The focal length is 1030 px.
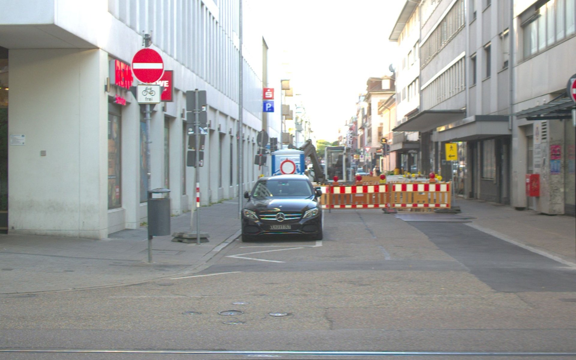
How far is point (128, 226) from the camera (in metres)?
23.9

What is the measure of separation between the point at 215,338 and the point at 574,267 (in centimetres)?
905

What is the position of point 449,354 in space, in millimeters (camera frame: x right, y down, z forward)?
(1359, 1473, 8553)

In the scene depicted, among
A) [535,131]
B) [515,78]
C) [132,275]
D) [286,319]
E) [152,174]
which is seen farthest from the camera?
[515,78]

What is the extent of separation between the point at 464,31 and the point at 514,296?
4242cm

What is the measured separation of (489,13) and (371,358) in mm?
38004

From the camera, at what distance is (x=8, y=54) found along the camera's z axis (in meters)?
20.9

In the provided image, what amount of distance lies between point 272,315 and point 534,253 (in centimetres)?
980

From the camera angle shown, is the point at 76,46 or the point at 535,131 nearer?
the point at 76,46

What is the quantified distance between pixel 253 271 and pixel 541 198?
21.4 metres

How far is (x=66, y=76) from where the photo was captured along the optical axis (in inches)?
814

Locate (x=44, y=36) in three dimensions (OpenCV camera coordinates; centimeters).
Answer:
(-437, -251, 1859)

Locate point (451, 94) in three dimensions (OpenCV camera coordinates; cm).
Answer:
(978, -480, 6089)

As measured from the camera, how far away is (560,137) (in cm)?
3084

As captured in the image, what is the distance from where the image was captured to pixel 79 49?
20657 millimetres

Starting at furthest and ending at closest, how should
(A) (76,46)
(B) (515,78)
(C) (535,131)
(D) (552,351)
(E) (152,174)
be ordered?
(B) (515,78)
(C) (535,131)
(E) (152,174)
(A) (76,46)
(D) (552,351)

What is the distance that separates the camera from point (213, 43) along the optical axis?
3907 centimetres

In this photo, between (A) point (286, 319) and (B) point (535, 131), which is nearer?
(A) point (286, 319)

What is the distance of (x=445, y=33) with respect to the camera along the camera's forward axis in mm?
62972

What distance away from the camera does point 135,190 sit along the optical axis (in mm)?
24624

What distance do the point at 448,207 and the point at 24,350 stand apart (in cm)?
2878

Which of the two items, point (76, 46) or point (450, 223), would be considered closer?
point (76, 46)

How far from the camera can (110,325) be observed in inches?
400
